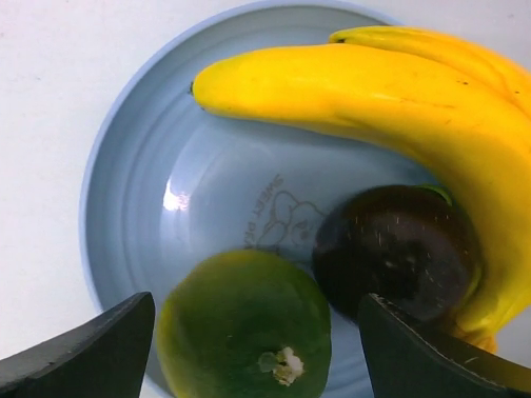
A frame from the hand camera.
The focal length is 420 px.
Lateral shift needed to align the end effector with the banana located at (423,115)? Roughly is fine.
57 mm to the right
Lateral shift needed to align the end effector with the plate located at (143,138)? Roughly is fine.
48 mm to the left
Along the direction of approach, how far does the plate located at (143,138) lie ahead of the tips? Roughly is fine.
Approx. 76 mm
